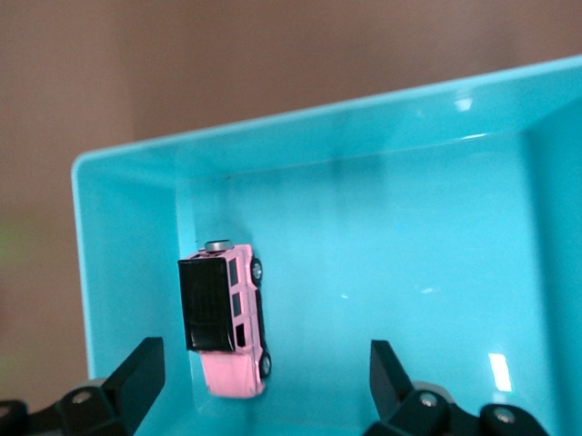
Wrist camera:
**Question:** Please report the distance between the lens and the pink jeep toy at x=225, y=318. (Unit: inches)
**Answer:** 10.1 inches

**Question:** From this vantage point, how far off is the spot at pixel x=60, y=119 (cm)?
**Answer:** 36.3 centimeters

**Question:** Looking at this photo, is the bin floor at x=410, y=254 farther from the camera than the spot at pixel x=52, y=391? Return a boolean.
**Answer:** False

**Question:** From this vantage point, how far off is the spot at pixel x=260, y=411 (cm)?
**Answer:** 29.3 centimeters

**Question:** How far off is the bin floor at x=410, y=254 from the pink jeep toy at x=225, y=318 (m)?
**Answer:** 0.143 meters

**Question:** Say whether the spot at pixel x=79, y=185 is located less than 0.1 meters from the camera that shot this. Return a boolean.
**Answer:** False

